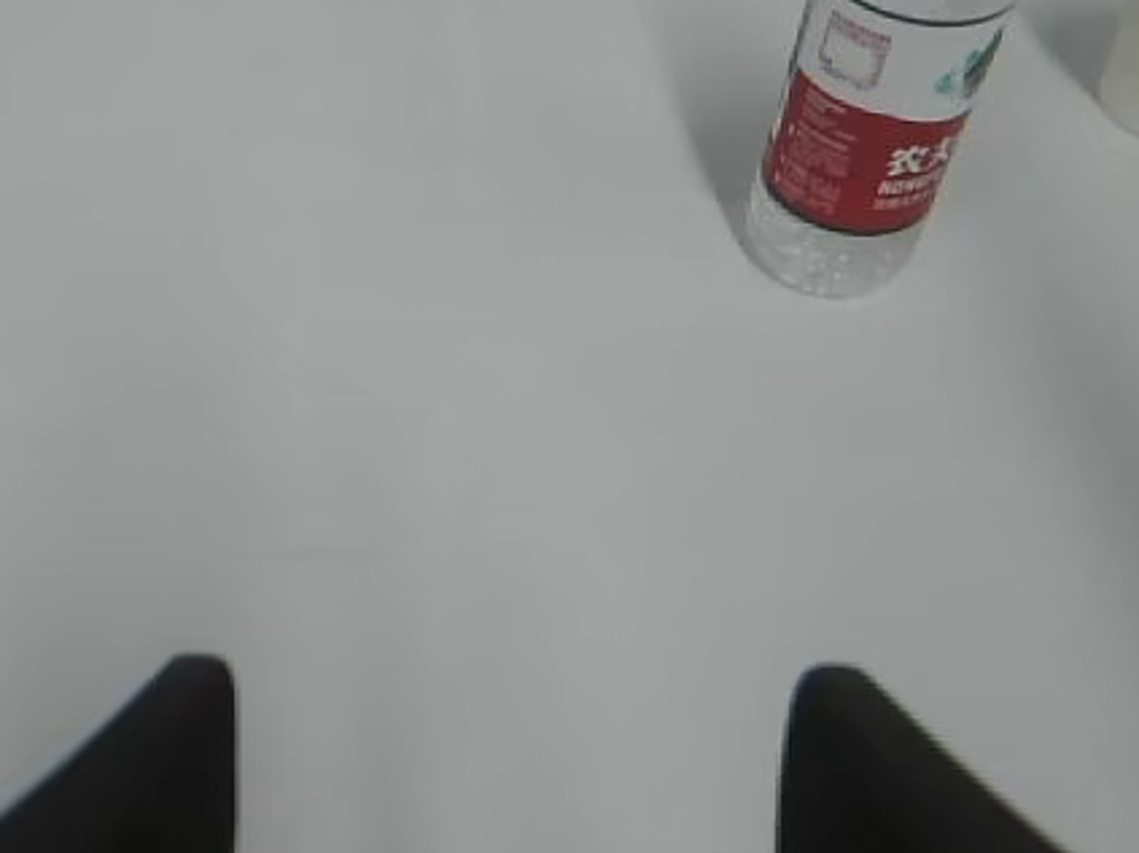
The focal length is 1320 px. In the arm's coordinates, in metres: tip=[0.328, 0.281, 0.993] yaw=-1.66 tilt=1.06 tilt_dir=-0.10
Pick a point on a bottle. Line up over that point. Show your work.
Bottle: pixel (892, 68)
Spot straight below the gripper: below the picture
Offset right in the picture: about 0.125 m
Offset up in the picture: about 0.296 m
Picture right, in the arm's axes = (cos(yaw), sin(yaw)) = (cos(-1.66), sin(-1.66)) = (-0.089, -0.996)
Picture up, in the arm's axes = (-sin(yaw), cos(yaw)) = (0.996, -0.089)
Move = offset right * picture right + offset up * picture up = 0.125 * (-0.089, -0.996) + 0.296 * (0.996, -0.089) = (0.284, -0.151) m
Target = tip + move = (0.328, 0.281) + (0.284, -0.151) = (0.612, 0.130) m
Distance to move = sqrt(0.284^2 + (-0.151)^2) = 0.322 m
Lined up already (within 0.02 m)? 0.322 >= 0.02, so no
